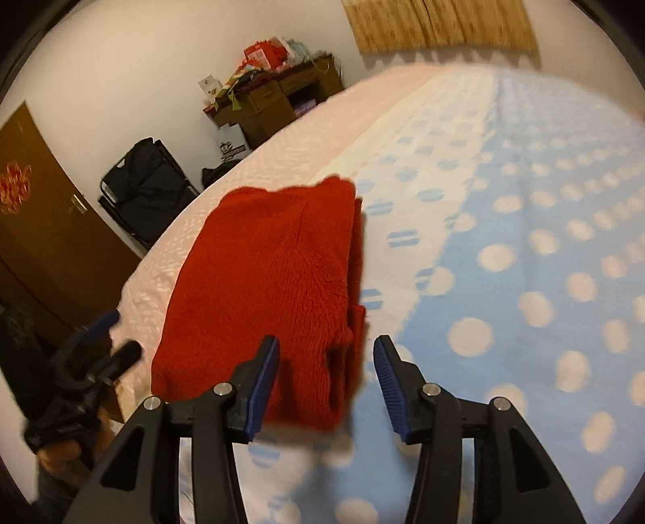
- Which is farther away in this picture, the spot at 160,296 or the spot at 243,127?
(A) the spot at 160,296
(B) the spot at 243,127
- (B)
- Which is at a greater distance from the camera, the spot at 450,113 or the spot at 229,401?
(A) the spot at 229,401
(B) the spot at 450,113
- (B)
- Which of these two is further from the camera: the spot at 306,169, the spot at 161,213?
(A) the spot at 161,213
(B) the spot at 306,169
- (A)
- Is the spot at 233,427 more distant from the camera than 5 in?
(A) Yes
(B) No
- (B)
